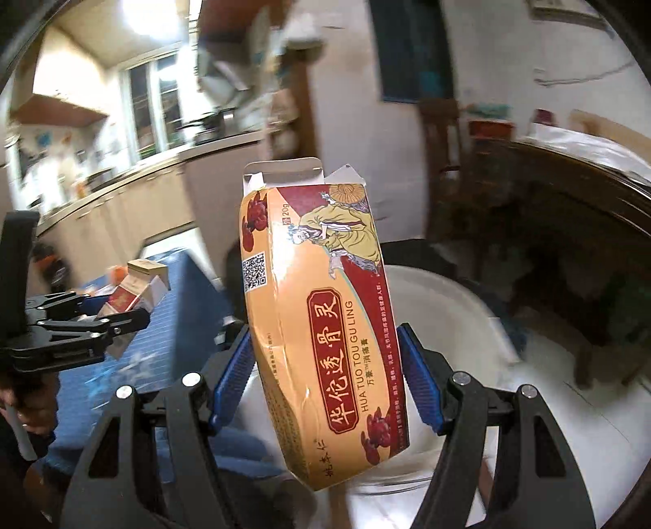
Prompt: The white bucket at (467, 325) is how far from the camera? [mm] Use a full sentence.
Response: In camera coordinates, the white bucket at (467, 325) has a depth of 244 mm.

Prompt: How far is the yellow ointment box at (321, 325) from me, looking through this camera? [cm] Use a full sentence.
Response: The camera sees the yellow ointment box at (321, 325) at a depth of 9.5 cm.

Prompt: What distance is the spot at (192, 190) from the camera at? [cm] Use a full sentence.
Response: The spot at (192, 190) sits 103.0 cm from the camera.

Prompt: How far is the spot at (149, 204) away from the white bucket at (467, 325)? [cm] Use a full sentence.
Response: The actual distance between the spot at (149, 204) and the white bucket at (467, 325) is close to 288.5 cm.

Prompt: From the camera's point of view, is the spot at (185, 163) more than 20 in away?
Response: yes

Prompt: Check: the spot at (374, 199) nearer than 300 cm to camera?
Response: yes

